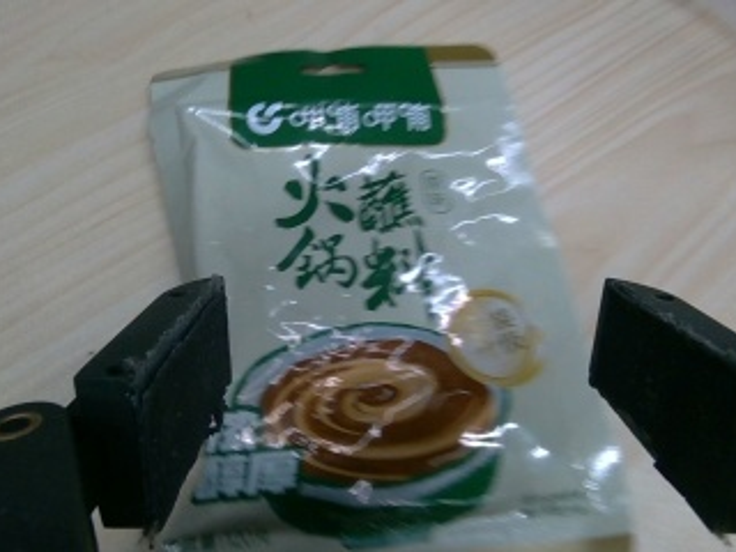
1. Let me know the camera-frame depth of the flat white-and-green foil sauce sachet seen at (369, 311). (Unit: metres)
0.141 metres
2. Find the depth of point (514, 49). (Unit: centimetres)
19.6 centimetres
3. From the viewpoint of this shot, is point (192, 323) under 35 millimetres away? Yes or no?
no
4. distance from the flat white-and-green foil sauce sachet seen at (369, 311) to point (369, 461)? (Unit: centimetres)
4.0 centimetres
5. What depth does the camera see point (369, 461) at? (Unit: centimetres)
12.1 centimetres
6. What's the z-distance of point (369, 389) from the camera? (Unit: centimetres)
12.9 centimetres
